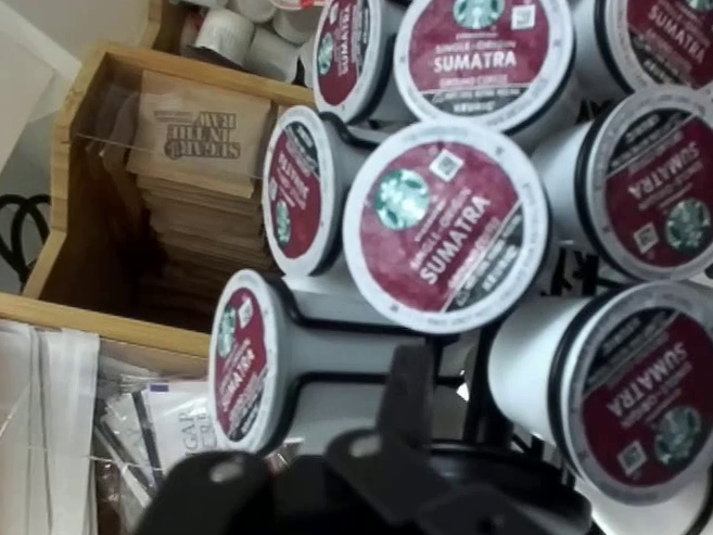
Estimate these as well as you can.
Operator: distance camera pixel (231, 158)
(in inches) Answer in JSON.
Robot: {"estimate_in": 16.1}
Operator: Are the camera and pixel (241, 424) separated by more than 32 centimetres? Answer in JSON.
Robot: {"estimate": false}
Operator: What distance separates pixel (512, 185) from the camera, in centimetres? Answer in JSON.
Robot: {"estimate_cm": 17.1}
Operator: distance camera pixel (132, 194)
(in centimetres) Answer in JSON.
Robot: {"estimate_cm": 43.3}
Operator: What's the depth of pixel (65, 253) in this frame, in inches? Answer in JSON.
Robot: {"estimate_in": 16.3}
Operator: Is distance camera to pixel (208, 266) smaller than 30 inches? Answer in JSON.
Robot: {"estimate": true}
